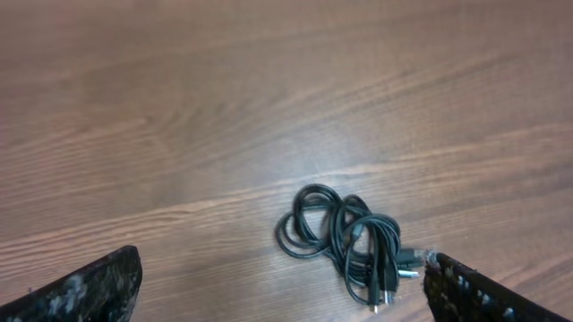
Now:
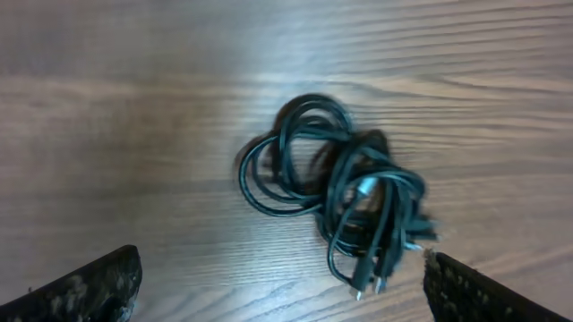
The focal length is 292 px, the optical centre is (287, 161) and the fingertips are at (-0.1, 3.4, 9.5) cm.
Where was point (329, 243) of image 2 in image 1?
[345, 277]
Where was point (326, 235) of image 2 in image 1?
[342, 272]
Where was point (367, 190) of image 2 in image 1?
[359, 233]
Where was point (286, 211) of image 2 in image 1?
[308, 254]
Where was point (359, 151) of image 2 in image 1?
[344, 209]
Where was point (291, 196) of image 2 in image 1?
[309, 243]
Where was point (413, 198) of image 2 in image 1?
[392, 233]
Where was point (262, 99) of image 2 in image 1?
[282, 194]
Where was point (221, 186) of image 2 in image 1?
[268, 250]
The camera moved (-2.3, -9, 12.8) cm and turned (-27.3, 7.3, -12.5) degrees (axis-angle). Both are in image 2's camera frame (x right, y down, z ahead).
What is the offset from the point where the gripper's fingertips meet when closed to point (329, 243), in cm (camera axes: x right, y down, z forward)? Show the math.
In image 1: (345, 277)
Lens distortion: small
Corrected for the turn = (345, 277) rotated by (27.3, -7.3, 12.5) degrees = (294, 137)
Shift in y = 137 - 243 = -106 px
Pixels from centre = 137 - 161 = -24 px
Depth = (focal length × move down - pixels from centre × move ahead) / shift = (292 × (-9) - (-24) × 12.8) / (-106) = (-2628 - (-307.2)) / (-106) = -2320.8 / (-106) = 21.9 cm
Right of the camera = (x - centre x) × depth / focal length = (329 - 287) × 21.9 / 292 = 3.1 cm
Down from the camera = (y - centre y) × depth / focal length = (243 - 161) × 21.9 / 292 = 6.1 cm
Offset = (right, down, depth) - fingertips = (3.1, 6.1, 21.9) - (-0.1, 3.4, 9.5) = (3.2, 2.7, 12.4) cm
Between the fingers? no
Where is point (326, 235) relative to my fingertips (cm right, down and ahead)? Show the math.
In image 1: (342, 272)
Lens distortion: small
Corrected for the turn = (342, 272) rotated by (27.3, -7.3, 12.5) degrees = (293, 133)
Shift in y = 133 - 235 = -102 px
Pixels from centre = 133 - 161 = -28 px
Depth = (focal length × move down - pixels from centre × move ahead) / shift = (292 × (-9) - (-28) × 12.8) / (-102) = (-2628 - (-358.4)) / (-102) = -2269.6 / (-102) = 22.3 cm
Right of the camera = (x - centre x) × depth / focal length = (326 - 287) × 22.3 / 292 = 3.0 cm
Down from the camera = (y - centre y) × depth / focal length = (235 - 161) × 22.3 / 292 = 5.7 cm
Offset = (right, down, depth) - fingertips = (3.0, 5.7, 22.3) - (-0.1, 3.4, 9.5) = (3.1, 2.3, 12.8) cm
Between the fingers? no
